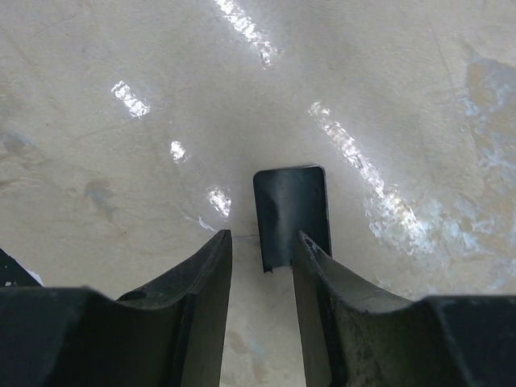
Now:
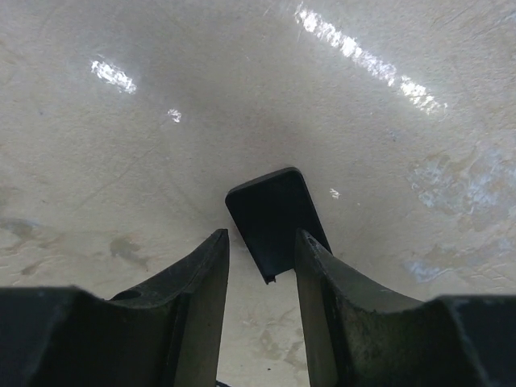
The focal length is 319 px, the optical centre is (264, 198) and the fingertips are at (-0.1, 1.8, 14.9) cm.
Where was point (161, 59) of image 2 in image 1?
[197, 42]
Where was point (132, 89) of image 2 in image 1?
[165, 57]
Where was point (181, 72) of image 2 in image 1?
[209, 57]
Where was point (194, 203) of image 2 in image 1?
[178, 169]
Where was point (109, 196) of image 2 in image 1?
[107, 138]
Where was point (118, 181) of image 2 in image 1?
[121, 127]
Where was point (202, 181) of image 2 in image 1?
[192, 152]
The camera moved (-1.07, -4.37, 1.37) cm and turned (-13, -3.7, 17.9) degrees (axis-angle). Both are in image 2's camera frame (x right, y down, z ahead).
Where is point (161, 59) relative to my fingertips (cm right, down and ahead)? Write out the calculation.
In image 1: (197, 42)
Lens distortion: small
With the camera's turn undone = (197, 42) rotated by (13, 3.7, -17.9) degrees = (148, -25)
Shift in y = -25 − 59 = -84 px
Pixels from centre = -25 − 198 = -223 px
Depth = (focal length × move down − pixels from centre × move ahead) ÷ shift = (319 × (-4.37) − (-223) × 1.37) ÷ (-84) = (-1394.03 − (-305.51)) ÷ (-84) = -1088.52 ÷ (-84) = 13.0 cm
Right of the camera = (x − centre x) × depth ÷ focal length = (161 − 264) × 13.0 ÷ 319 = -4.2 cm
Down from the camera = (y − centre y) × depth ÷ focal length = (59 − 198) × 13.0 ÷ 319 = -5.7 cm
From the fingertips = (right, down, depth) − fingertips = (-4.2, -5.7, 13.0) − (-0.1, 1.8, 14.9) = (-4.1, -7.5, -1.9) cm
Between the fingers? no
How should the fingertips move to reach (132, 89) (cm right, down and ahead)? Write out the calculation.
In image 1: (165, 57)
Lens distortion: small
With the camera's turn undone = (165, 57) rotated by (13, 3.7, -17.9) degrees = (122, 6)
Shift in y = 6 − 89 = -83 px
Pixels from centre = 6 − 198 = -192 px
Depth = (focal length × move down − pixels from centre × move ahead) ÷ shift = (319 × (-4.37) − (-192) × 1.37) ÷ (-83) = (-1394.03 − (-263.04)) ÷ (-83) = -1130.99 ÷ (-83) = 13.6 cm
Right of the camera = (x − centre x) × depth ÷ focal length = (132 − 264) × 13.6 ÷ 319 = -5.6 cm
Down from the camera = (y − centre y) × depth ÷ focal length = (89 − 198) × 13.6 ÷ 319 = -4.6 cm
From the fingertips = (right, down, depth) − fingertips = (-5.6, -4.6, 13.6) − (-0.1, 1.8, 14.9) = (-5.5, -6.4, -1.3) cm
Between the fingers? no
